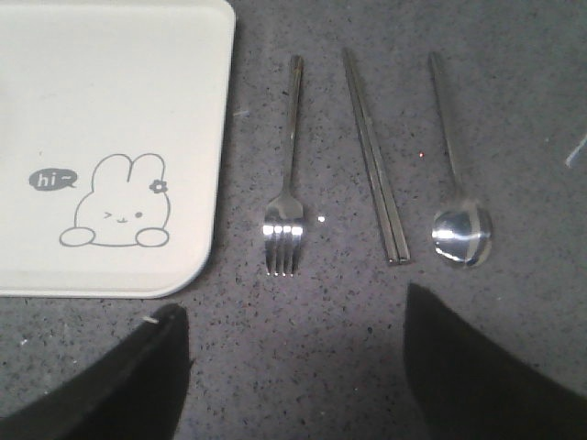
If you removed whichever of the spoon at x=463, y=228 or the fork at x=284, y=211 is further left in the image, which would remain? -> The spoon.
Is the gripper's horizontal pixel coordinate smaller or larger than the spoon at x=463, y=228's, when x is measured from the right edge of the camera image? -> Larger.
